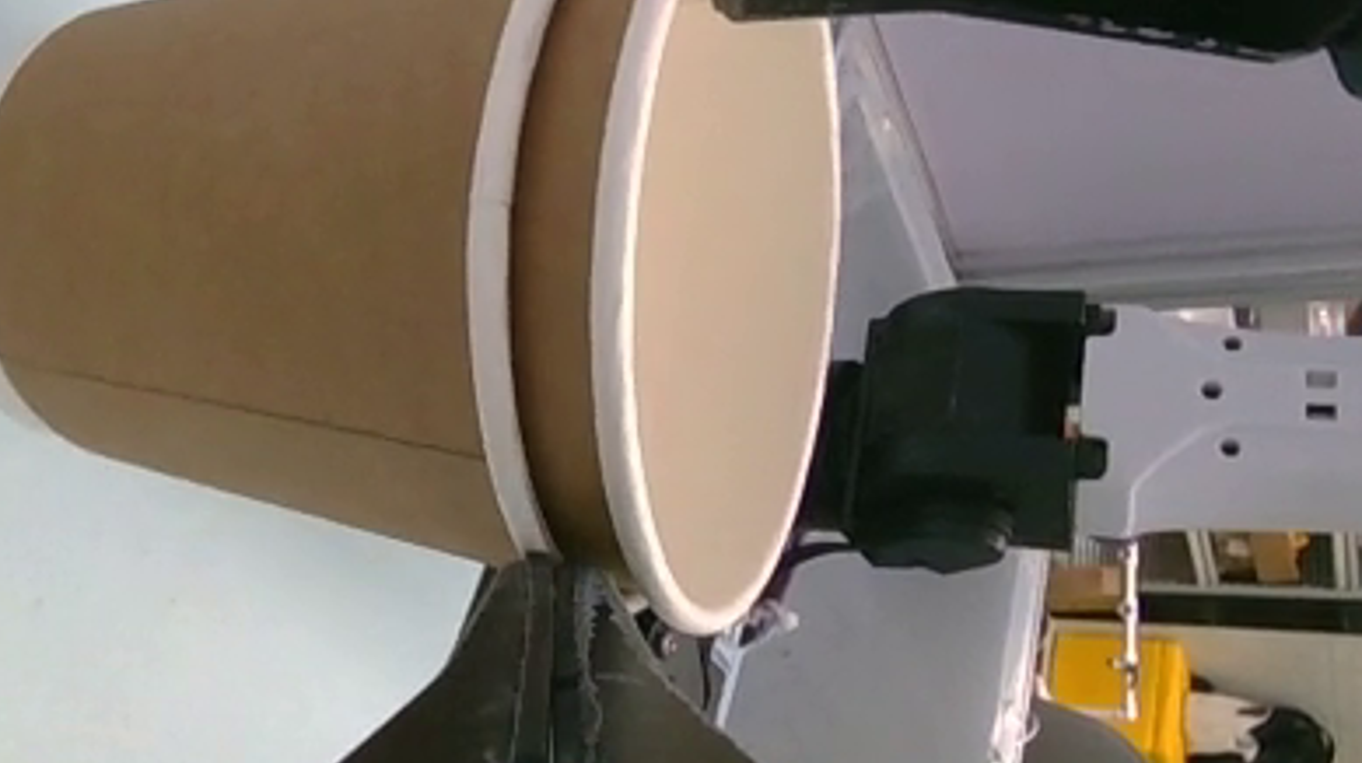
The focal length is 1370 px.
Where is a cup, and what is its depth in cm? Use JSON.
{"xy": [432, 243], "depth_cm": 13.4}
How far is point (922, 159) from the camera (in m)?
0.778
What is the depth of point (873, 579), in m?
0.700
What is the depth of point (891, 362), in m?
0.451
